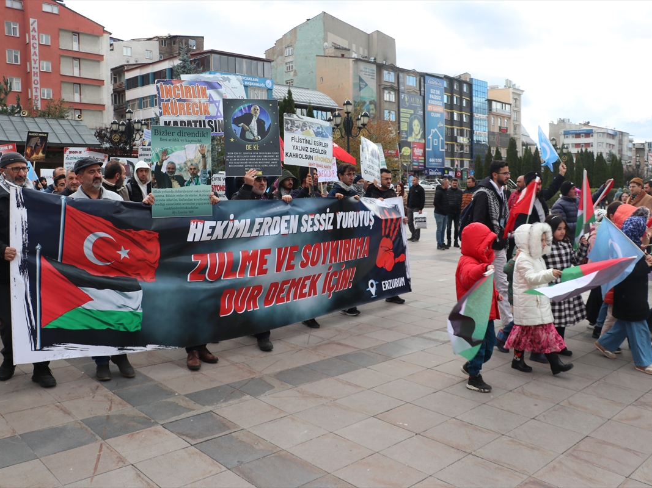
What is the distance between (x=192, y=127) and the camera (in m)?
5.02

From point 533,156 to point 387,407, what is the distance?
60743 millimetres

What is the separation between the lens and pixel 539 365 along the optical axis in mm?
5722

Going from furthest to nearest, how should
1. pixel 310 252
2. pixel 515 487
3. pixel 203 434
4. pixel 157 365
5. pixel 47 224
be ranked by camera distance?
pixel 310 252, pixel 157 365, pixel 47 224, pixel 203 434, pixel 515 487

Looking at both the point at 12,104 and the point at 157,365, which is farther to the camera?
the point at 12,104

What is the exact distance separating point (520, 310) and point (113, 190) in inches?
175

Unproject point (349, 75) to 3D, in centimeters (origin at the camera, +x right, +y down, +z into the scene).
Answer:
(280, -2038, 6589)

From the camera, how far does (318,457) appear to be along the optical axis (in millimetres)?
3652

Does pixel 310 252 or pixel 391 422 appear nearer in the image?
pixel 391 422

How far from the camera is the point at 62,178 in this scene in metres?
8.95

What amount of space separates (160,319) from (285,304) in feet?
5.21

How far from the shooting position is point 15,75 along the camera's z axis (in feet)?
161

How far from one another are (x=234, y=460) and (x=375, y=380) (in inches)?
74.7

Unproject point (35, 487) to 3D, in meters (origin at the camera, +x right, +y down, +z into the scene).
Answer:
(-1.72, 1.44, 3.22)

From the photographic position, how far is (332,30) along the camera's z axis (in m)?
68.5

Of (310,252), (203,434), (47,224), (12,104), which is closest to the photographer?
(203,434)

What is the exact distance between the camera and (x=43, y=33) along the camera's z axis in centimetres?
4906

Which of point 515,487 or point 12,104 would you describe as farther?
point 12,104

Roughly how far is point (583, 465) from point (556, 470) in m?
0.22

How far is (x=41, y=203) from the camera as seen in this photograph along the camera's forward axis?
471 centimetres

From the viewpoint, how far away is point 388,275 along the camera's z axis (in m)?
8.04

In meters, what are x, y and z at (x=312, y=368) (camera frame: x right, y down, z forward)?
(-0.14, 1.26, 5.49)

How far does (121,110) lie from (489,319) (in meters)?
65.4
